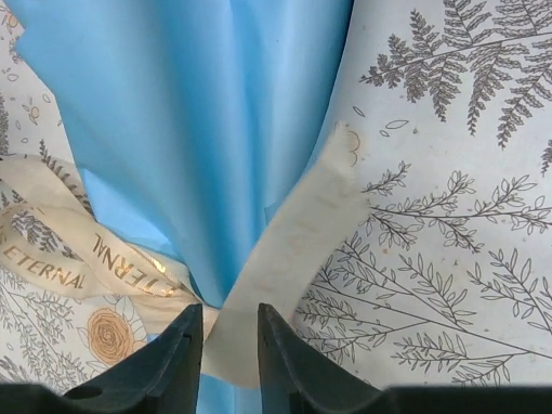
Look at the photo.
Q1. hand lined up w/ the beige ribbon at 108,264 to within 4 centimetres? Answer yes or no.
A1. no

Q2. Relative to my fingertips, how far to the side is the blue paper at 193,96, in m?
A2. 0.014 metres to the left

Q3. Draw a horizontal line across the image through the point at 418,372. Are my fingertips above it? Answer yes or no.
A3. yes

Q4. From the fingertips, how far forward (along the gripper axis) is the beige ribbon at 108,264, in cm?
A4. 4.6 centimetres

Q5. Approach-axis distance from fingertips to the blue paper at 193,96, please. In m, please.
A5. 0.065 metres

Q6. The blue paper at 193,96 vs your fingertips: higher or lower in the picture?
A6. higher

